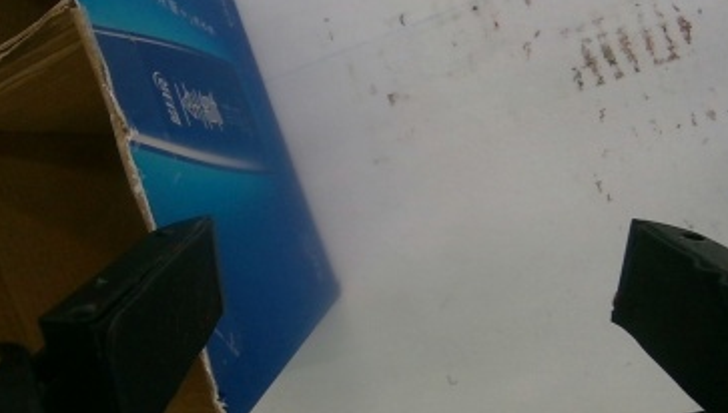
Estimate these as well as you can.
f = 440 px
How far is the bare white sheet at [450, 265] from me, looking through this camera? [centimeters]
30 cm.
What is the depth value of the cardboard box at [179, 165]? [centimeters]
17 cm.
Work out how far the cardboard box at [179, 165] is from the bare white sheet at [450, 265]. [centimeters]
19 cm.
From the camera, how far is the surface at [612, 233]? [centimeters]
28 cm.
Which is closer to where the photo was taken from, the surface at [149, 199] or the surface at [464, 329]?
The surface at [149, 199].
